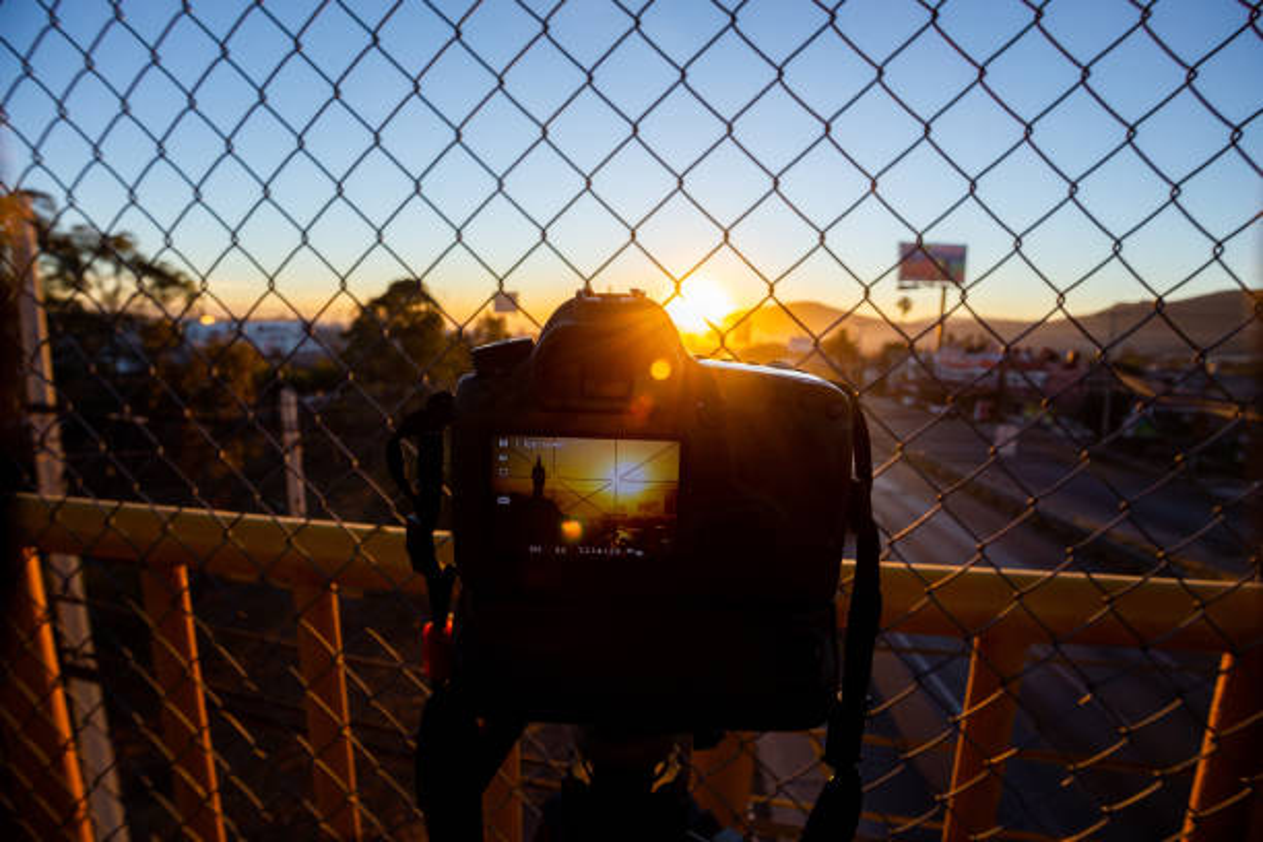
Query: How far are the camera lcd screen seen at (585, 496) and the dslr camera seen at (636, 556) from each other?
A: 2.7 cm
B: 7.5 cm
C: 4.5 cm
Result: A
